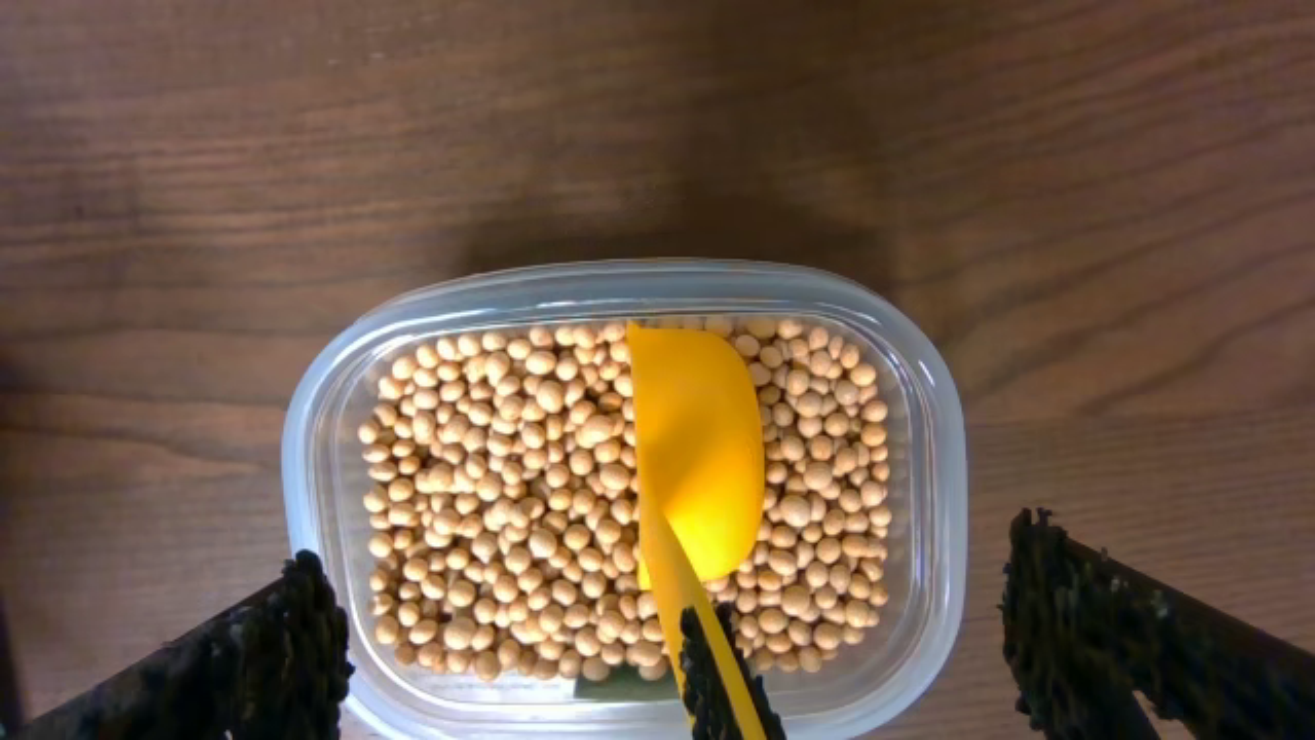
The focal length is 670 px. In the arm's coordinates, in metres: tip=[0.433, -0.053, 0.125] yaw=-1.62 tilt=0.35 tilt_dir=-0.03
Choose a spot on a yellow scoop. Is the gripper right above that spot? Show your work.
Yellow scoop: at (695, 399)
Where the gripper would land: (653, 518)
Gap right in the picture ≈ 0.009 m
Gap up in the picture ≈ 0.022 m
Picture right, in the arm's axes = (cos(yaw), sin(yaw)) = (cos(-1.62), sin(-1.62)) = (-0.049, -0.999)
Picture up, in the arm's axes = (-sin(yaw), cos(yaw)) = (0.999, -0.049)
Move = gap right × picture right + gap up × picture up = 0.009 × (-0.049, -0.999) + 0.022 × (0.999, -0.049) = (0.022, -0.010) m
New position = tip + move = (0.433, -0.053) + (0.022, -0.010) = (0.455, -0.063) m
Length of the move = √(0.022² + (-0.010)²) = 0.024 m
Lined up (within 0.02 m)? 0.024 ≥ 0.02, so no
